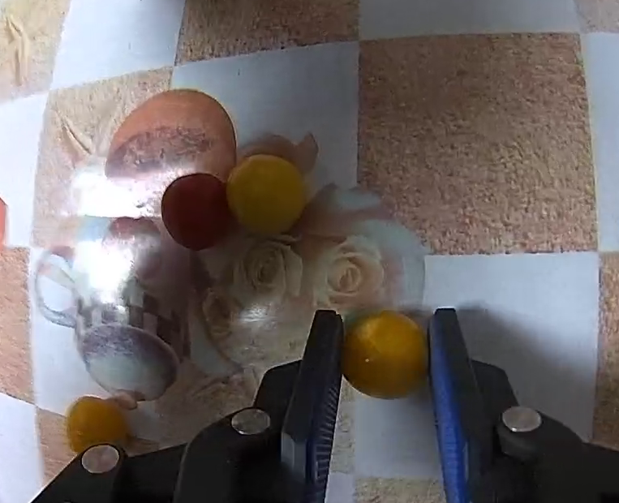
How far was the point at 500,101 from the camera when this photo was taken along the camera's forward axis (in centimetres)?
12.6

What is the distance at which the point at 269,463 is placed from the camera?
76 millimetres

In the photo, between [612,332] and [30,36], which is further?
[30,36]

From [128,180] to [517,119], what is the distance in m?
0.126

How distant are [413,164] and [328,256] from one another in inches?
1.37

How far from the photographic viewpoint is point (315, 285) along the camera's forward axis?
140 millimetres

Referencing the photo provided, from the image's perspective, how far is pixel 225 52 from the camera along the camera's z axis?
15.4 cm

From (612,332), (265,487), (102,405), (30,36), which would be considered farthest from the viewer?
(30,36)

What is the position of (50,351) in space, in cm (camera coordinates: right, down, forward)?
(-10.2, 4.0, 17.4)

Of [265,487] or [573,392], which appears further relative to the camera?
[573,392]

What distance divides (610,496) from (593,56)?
0.116 meters

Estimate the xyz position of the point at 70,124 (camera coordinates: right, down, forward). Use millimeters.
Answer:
(-96, -47, 176)

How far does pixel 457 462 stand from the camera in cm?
7.1

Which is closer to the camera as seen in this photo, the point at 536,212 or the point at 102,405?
the point at 536,212

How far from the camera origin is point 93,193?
169mm

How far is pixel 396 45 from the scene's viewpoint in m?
0.136

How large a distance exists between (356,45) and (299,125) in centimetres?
3.0

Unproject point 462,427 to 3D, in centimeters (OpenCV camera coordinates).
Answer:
(2.4, 2.9, 7.4)

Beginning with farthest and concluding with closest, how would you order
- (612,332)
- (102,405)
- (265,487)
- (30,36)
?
(30,36) → (102,405) → (612,332) → (265,487)

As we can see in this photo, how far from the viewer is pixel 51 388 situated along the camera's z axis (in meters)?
0.173

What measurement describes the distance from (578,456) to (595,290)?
0.067m

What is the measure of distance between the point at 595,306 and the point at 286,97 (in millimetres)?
107

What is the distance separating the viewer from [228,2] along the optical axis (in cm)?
15.6
